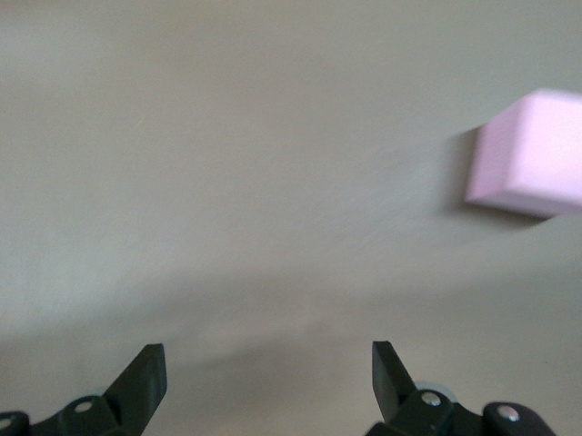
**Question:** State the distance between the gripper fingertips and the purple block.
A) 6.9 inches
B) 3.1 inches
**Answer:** A)

